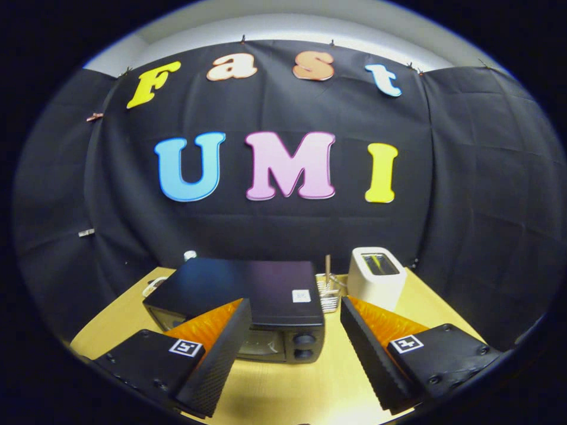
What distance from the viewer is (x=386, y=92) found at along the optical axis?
30.20 inches

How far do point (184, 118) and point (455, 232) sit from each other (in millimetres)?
1509

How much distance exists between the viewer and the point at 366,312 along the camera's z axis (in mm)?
104

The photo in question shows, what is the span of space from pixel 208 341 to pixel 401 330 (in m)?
0.105

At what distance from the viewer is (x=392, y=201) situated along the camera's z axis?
876mm

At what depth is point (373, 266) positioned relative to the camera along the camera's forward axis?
0.467 metres

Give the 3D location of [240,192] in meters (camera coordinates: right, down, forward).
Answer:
(-0.187, -0.098, 0.827)

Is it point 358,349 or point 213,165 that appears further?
point 213,165

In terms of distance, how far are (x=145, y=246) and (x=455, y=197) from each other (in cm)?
165.3

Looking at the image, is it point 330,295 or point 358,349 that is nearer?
point 358,349

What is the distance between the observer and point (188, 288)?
32.6 centimetres

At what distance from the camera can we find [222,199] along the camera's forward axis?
0.826 metres

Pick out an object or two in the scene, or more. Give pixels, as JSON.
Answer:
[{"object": "counter", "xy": [268, 391]}]

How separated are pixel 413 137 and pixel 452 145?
0.248 metres

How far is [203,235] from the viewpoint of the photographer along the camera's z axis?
0.849 meters

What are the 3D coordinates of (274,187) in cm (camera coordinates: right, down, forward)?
(-3.8, -12.6, 83.0)

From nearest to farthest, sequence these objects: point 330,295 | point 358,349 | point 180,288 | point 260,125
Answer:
point 358,349 < point 180,288 < point 330,295 < point 260,125

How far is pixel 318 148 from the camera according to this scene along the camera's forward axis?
31.70 inches
